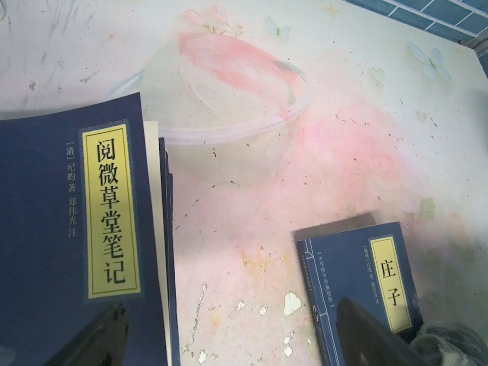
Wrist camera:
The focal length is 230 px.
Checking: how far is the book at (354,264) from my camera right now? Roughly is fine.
9 inches
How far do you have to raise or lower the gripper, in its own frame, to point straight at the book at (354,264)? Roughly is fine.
Down by 4 inches
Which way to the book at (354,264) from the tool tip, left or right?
Right
